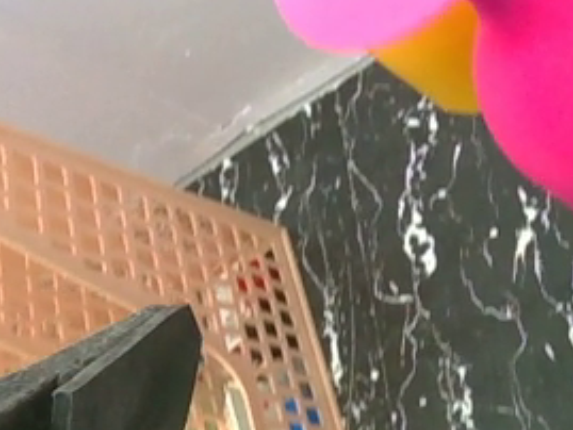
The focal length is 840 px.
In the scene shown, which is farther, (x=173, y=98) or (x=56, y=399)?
(x=173, y=98)

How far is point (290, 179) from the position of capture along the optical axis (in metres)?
0.734

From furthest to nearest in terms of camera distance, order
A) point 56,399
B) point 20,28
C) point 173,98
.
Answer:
point 173,98 > point 20,28 > point 56,399

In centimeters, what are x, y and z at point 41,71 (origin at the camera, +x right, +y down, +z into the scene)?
(-19.8, -11.8, 74.0)

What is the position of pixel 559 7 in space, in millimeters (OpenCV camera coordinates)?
(80, -61, 238)

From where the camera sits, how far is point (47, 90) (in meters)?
0.761

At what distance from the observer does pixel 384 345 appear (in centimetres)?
60.8

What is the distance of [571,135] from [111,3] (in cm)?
49.7

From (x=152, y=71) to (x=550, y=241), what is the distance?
38.2cm

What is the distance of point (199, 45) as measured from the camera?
28.48 inches

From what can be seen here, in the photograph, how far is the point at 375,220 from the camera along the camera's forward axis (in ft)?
2.125

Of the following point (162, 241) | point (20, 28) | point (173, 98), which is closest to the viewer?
point (162, 241)

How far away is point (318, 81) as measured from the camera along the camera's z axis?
74.0 cm

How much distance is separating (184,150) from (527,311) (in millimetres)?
421

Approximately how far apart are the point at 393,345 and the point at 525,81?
1.242ft

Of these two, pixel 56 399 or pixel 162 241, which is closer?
pixel 56 399

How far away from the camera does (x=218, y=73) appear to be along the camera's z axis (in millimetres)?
753

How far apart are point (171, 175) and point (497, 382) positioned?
1.462ft

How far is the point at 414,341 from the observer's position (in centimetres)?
58.9

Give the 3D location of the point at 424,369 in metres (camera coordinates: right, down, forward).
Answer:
(0.096, 0.107, 0.575)

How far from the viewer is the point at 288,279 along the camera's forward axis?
67.9cm

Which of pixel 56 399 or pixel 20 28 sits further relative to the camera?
pixel 20 28

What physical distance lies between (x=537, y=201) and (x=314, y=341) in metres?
0.209
